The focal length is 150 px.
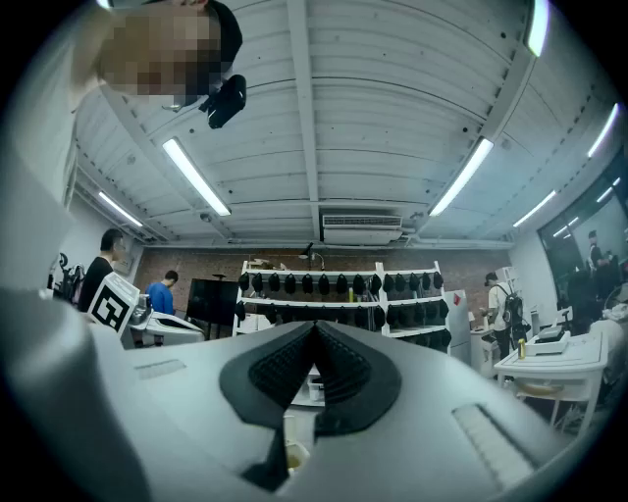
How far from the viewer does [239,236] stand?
3221 millimetres

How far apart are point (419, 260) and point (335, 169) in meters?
2.402

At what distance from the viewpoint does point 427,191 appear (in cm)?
179.3

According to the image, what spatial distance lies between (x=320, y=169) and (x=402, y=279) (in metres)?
1.781

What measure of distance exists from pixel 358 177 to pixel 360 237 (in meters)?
1.044

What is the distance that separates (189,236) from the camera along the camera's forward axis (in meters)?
3.231

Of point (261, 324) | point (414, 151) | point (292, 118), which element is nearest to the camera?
point (292, 118)

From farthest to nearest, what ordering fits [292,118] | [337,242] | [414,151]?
[337,242], [414,151], [292,118]

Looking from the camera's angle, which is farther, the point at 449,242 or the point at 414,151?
the point at 449,242

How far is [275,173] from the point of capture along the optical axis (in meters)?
1.704

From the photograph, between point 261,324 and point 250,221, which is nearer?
point 261,324

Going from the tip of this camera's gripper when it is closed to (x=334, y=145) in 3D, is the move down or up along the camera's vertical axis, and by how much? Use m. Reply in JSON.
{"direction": "up", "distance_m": 1.156}

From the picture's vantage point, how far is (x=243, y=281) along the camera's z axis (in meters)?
1.919

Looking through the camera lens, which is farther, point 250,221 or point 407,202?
point 250,221

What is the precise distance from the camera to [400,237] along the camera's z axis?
2657mm

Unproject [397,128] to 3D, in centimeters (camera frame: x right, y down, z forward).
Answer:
(80.8, -120.2, 111.9)

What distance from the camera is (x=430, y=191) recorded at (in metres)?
1.782

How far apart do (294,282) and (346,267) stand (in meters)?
1.151

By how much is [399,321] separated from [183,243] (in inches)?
192.66

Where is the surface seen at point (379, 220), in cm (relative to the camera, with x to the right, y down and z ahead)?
(95.8, -45.0, 214.4)

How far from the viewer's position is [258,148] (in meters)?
1.386

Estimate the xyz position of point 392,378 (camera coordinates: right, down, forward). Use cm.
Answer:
(3.5, 5.9, 5.0)

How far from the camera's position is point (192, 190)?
188.5 centimetres

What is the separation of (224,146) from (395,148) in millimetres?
1916

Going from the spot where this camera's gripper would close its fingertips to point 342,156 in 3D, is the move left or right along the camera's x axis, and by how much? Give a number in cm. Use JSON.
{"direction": "right", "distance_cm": 30.1}

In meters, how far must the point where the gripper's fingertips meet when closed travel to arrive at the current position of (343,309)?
1.804

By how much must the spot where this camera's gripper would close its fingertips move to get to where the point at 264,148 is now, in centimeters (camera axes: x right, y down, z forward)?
(-56.7, -116.4, 128.6)
